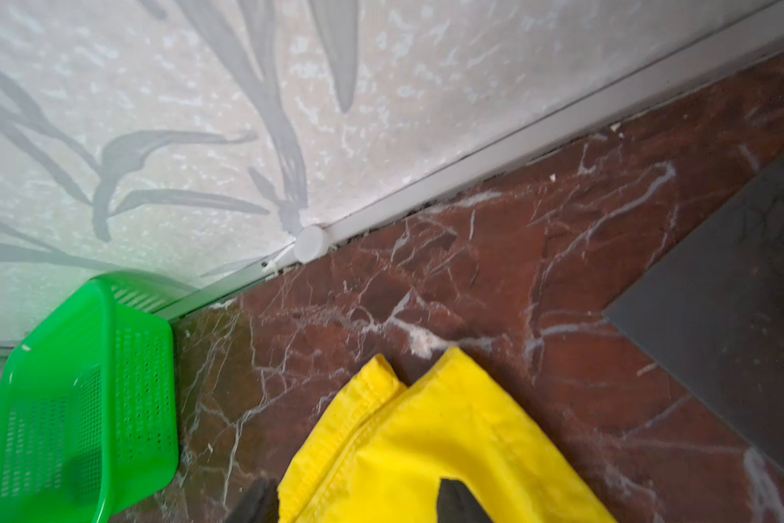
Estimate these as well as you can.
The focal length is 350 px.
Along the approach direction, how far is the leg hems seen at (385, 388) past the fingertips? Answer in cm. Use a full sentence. The gripper's remaining advance to be level with the leg hems seen at (385, 388) is 15.4 cm.
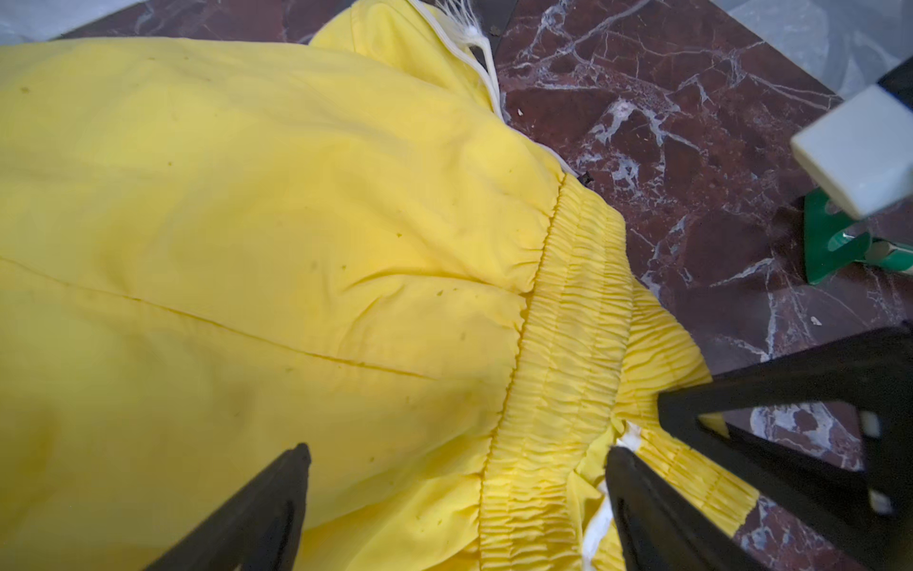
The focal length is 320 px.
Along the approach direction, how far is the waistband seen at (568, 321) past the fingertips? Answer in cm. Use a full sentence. The gripper's remaining advance to be level with the waistband seen at (568, 321) is 6.5 cm.
